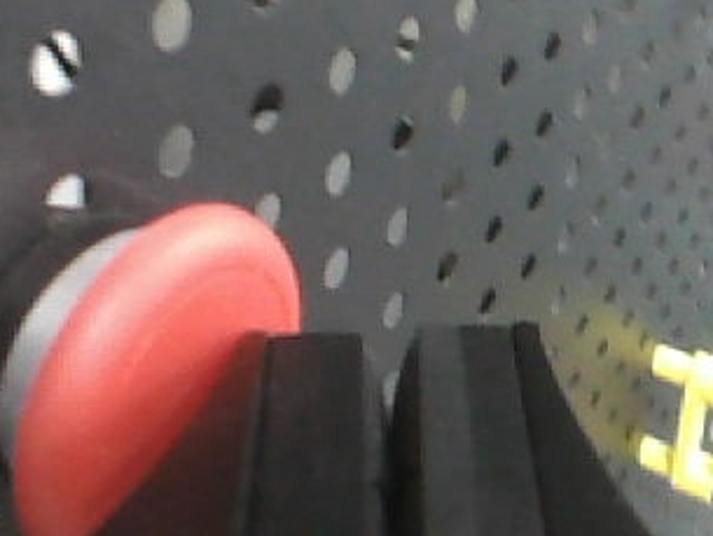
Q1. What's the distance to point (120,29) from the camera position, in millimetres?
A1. about 125 millimetres

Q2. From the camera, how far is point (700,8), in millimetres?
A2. about 277 millimetres

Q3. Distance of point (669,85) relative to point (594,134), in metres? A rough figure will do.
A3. about 0.04 metres

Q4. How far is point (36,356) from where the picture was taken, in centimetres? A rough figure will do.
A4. about 12 centimetres

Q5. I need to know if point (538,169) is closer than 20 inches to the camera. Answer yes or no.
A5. yes

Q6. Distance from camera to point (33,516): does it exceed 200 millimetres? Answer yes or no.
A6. no

